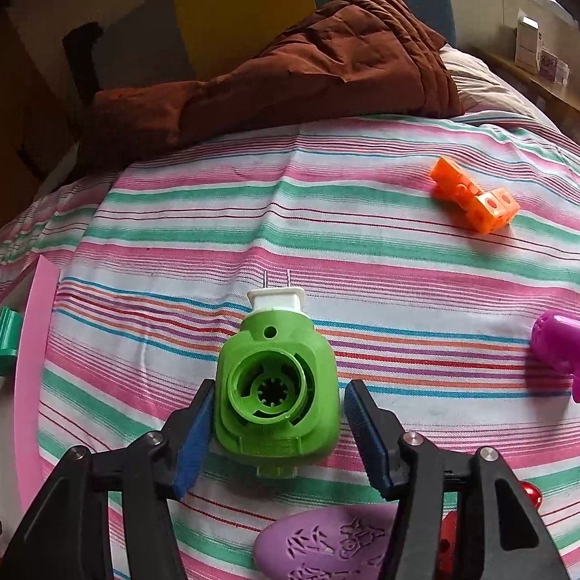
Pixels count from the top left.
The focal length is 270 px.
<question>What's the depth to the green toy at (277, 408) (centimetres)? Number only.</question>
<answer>9.3</answer>
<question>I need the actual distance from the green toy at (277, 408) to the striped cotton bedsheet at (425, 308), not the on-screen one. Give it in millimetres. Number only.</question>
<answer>94</answer>
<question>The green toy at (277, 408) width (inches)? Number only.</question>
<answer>1.8</answer>
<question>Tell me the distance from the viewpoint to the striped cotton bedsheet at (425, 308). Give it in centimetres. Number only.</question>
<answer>13.1</answer>
